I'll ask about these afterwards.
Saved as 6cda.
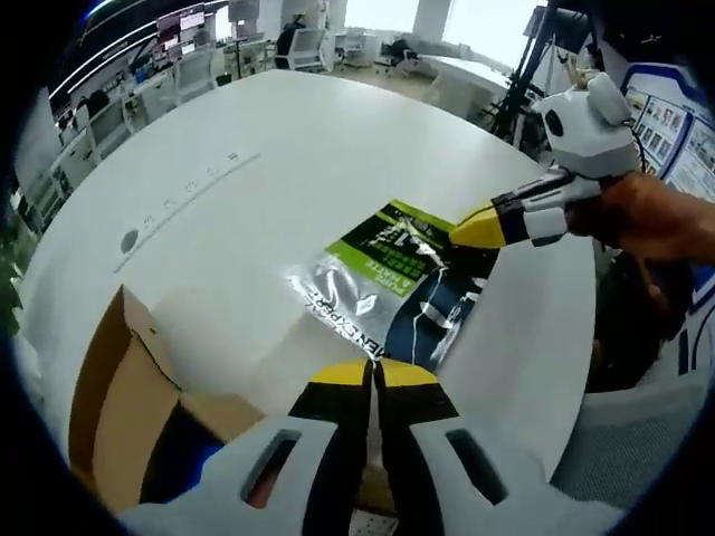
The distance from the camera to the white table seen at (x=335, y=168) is 11.9 inches.
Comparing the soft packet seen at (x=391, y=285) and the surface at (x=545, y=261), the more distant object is the surface at (x=545, y=261).
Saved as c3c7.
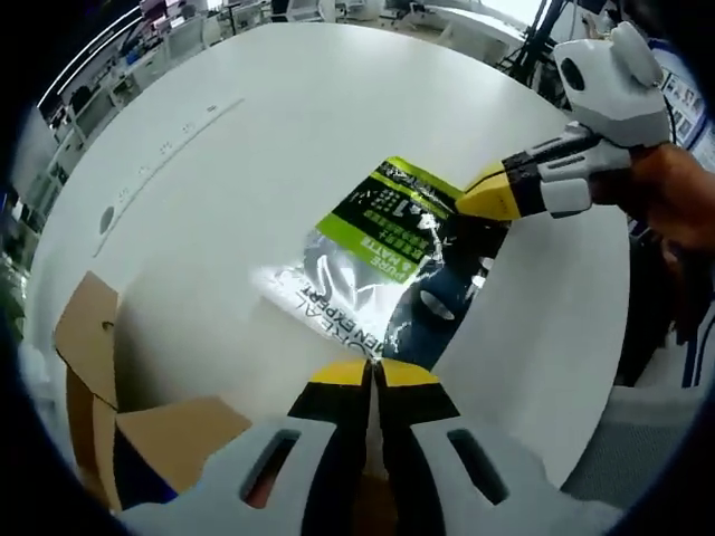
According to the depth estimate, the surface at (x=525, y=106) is 10.4 inches from the camera.
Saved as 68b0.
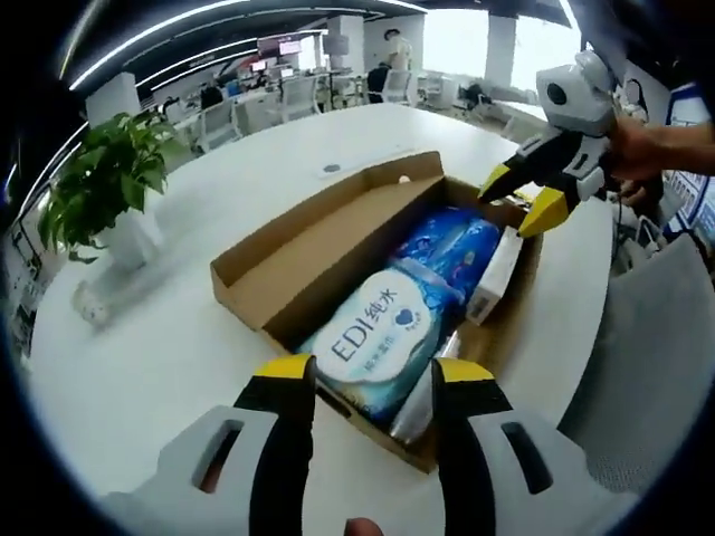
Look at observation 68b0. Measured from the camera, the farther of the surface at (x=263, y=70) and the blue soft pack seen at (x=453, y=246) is the surface at (x=263, y=70).
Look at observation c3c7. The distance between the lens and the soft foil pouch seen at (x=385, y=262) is 5.9 inches.
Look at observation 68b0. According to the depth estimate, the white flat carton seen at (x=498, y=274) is 8.4 inches from the camera.
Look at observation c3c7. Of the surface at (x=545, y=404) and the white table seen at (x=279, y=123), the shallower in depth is the surface at (x=545, y=404).
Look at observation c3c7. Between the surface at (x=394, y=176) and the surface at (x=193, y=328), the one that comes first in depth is the surface at (x=193, y=328).
